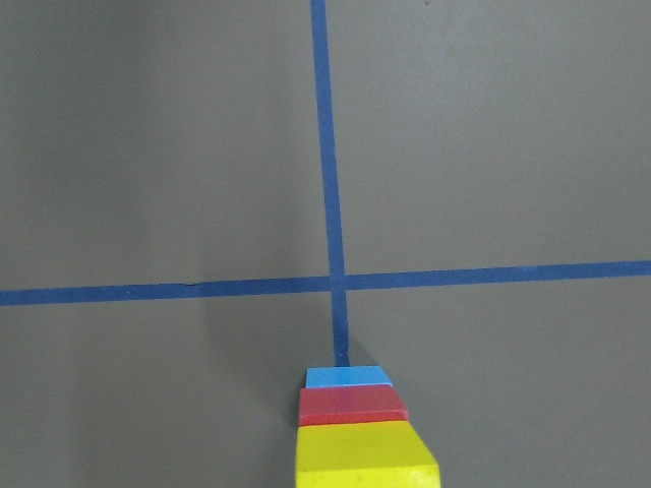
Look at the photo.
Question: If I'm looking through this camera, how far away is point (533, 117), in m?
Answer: 0.315 meters

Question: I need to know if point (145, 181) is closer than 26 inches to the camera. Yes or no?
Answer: yes

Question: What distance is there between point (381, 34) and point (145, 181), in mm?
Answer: 186 millimeters

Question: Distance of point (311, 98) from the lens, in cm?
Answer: 31.5 centimeters

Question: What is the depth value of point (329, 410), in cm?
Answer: 22.0 centimeters

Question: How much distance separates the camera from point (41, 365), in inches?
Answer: 12.0 inches

